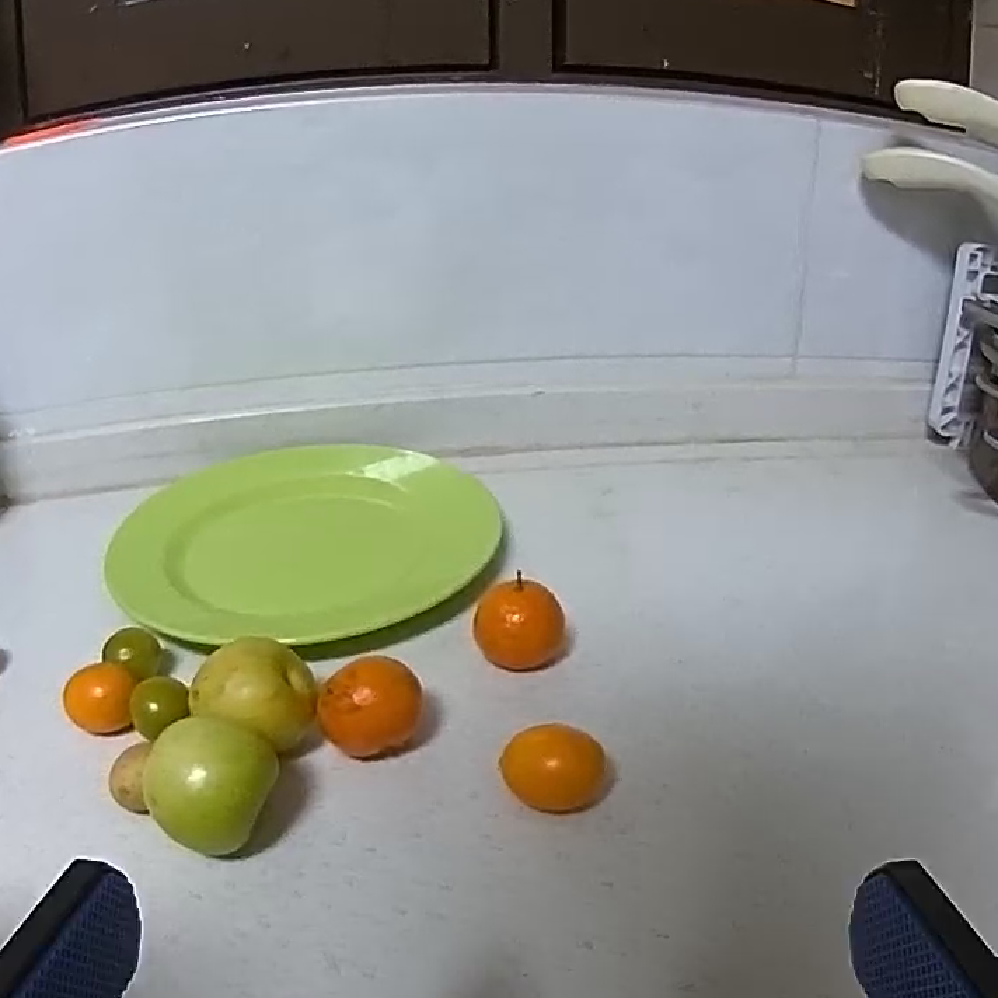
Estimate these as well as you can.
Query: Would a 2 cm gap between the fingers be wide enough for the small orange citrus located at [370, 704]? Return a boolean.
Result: False
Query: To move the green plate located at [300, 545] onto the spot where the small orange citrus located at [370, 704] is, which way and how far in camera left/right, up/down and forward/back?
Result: 6.3 cm to the right, then 7.2 cm down, then 15.7 cm back.
